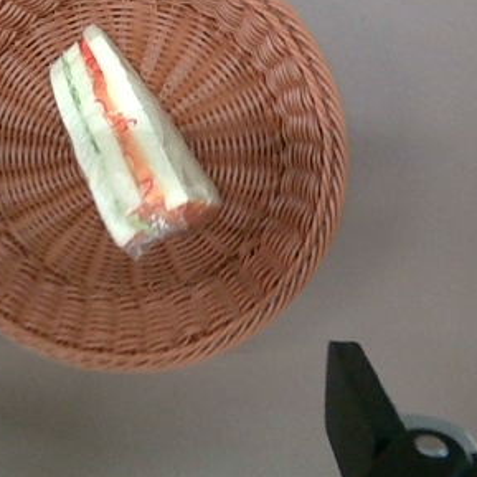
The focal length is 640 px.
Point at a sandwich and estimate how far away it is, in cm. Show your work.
Location: (129, 162)
Opposite edges: (79, 164), (163, 110)
Apparent size = √((163 - 79)² + (164 - 110)²) = 100 px
True size ≈ 5.8 cm
Depth = focal length · true size / apparent size = 640 · 5.8 / 100 = 37.1 cm
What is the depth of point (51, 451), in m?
0.52
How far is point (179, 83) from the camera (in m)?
0.44
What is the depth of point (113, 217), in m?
0.35
